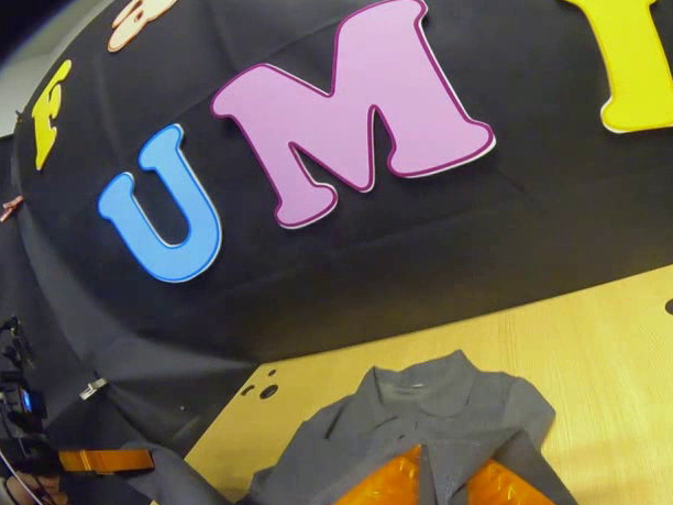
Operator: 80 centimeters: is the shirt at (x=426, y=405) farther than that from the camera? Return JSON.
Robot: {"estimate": false}
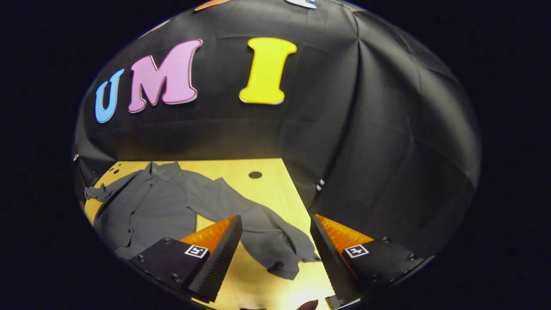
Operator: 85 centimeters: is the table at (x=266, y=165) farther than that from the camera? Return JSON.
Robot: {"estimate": false}
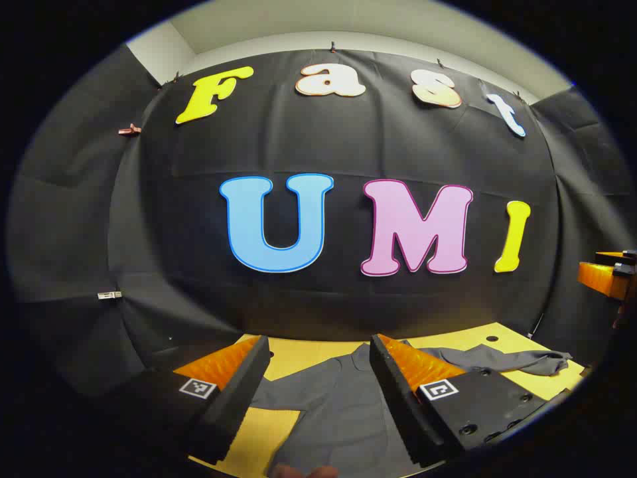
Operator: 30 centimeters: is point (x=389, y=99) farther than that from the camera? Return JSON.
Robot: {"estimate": true}
